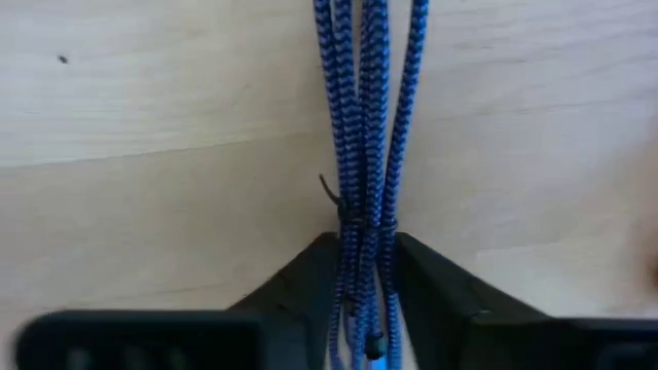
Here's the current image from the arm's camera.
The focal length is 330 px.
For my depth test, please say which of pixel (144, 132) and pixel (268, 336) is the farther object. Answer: pixel (144, 132)
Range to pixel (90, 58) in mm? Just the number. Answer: 87
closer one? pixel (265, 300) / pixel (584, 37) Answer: pixel (265, 300)
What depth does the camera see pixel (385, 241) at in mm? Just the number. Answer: 95
